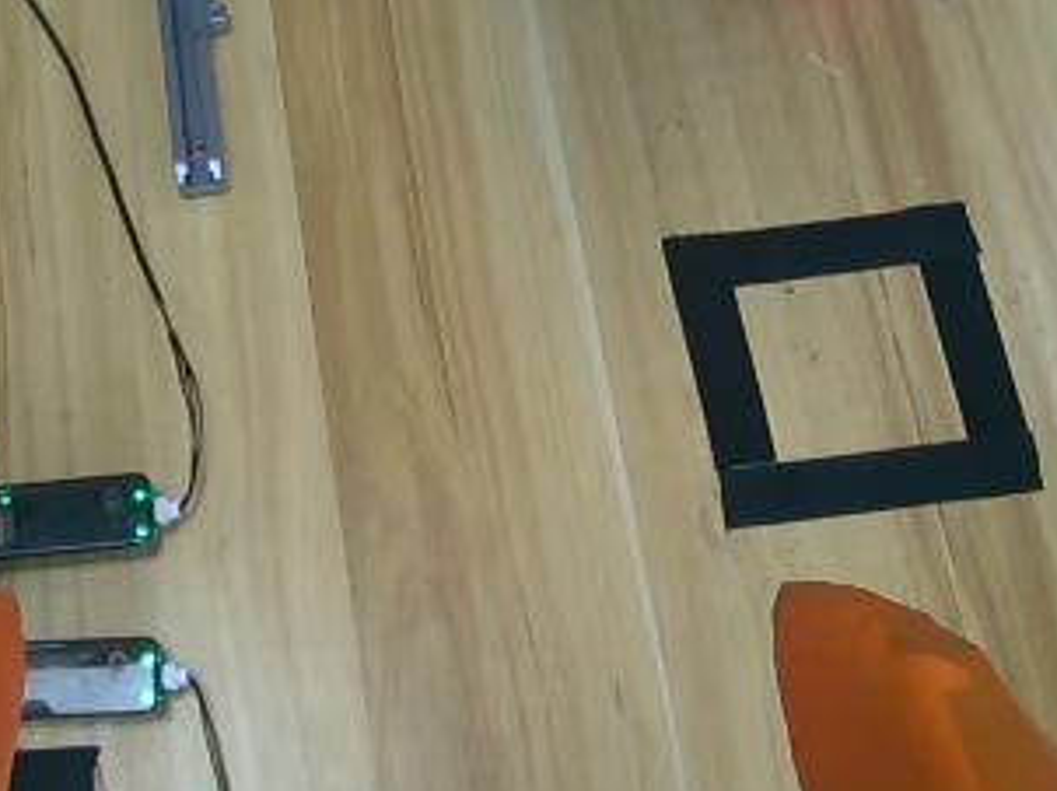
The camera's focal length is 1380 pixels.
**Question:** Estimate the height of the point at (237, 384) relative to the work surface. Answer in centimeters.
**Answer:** 0.0 centimetres

